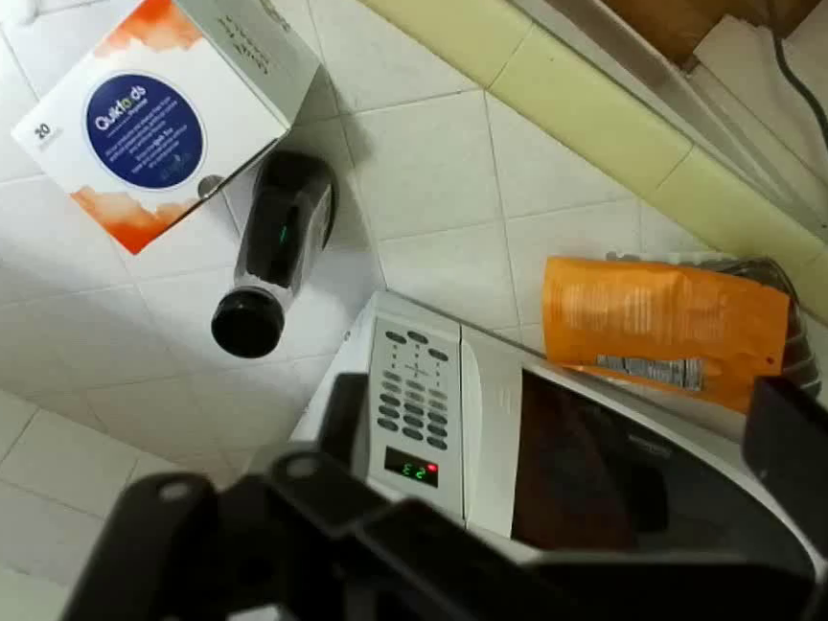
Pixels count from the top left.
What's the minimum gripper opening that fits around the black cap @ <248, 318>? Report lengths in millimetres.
39 millimetres
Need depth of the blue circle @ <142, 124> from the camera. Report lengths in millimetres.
393 millimetres
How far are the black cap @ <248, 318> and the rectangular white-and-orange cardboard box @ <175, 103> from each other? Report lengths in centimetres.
12.5 centimetres
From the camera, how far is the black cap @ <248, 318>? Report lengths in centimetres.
40.3 centimetres
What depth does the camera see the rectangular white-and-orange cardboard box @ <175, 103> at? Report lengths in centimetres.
38.8 centimetres
